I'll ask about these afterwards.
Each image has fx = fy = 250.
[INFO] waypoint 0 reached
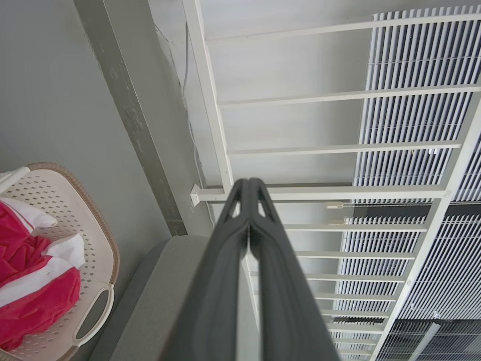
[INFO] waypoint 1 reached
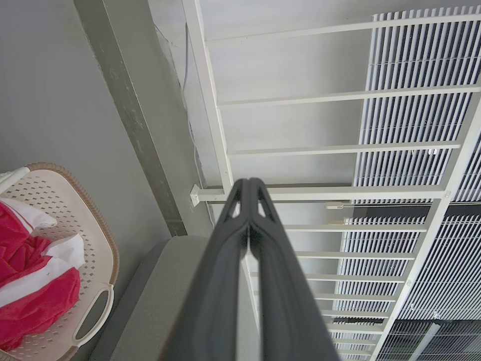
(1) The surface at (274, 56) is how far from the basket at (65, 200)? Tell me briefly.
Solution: The distance is about 0.796 m.
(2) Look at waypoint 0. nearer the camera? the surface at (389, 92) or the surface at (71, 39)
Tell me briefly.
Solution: The surface at (71, 39), it seems.
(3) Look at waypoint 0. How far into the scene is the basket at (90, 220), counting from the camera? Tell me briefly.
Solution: 0.442 m, roughly.
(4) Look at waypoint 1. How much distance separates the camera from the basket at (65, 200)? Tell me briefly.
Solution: Maybe 0.406 m.
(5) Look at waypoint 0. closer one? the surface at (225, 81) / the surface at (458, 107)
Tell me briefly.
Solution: The surface at (458, 107) is nearer.
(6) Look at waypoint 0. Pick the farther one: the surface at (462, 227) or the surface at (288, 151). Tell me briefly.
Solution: The surface at (462, 227) is further.
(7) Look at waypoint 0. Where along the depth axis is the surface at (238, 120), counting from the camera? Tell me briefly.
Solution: 1.035 m or so.
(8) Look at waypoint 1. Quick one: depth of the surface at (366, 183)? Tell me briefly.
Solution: Looks like 0.929 m.
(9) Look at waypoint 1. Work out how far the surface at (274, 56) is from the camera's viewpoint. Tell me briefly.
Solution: Looks like 0.873 m.
